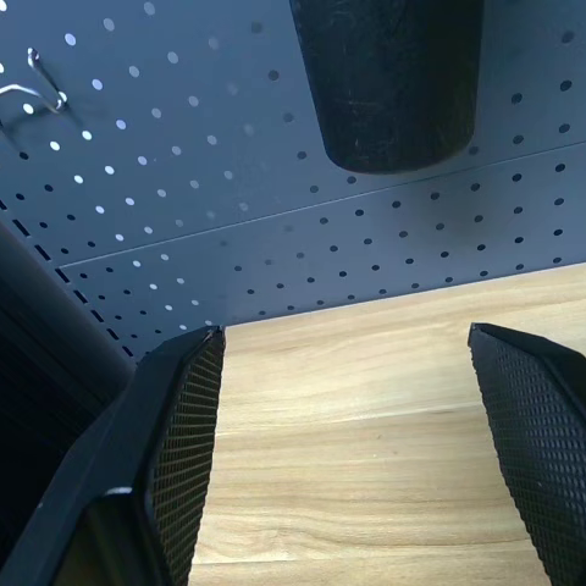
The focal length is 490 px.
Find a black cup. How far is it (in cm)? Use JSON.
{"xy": [390, 72], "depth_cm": 17.0}
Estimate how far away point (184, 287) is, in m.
0.41
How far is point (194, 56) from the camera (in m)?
0.27
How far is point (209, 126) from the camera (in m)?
0.30
